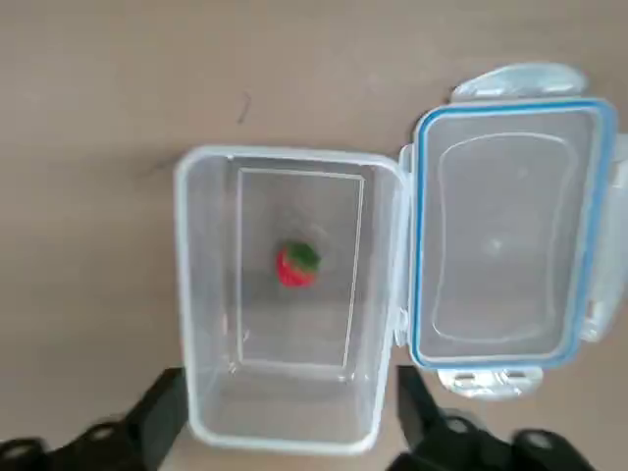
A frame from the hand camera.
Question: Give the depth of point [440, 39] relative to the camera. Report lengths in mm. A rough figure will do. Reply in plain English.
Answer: Its depth is about 252 mm.

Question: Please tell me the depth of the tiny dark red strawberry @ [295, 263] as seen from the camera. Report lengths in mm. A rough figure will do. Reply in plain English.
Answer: That's 279 mm.

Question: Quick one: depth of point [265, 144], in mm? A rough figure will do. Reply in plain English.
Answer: Close to 276 mm.

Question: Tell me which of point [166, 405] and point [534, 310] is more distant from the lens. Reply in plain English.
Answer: Point [534, 310] is the more distant one.

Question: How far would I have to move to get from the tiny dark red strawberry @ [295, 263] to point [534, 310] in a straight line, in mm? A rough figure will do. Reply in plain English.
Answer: Approximately 195 mm.

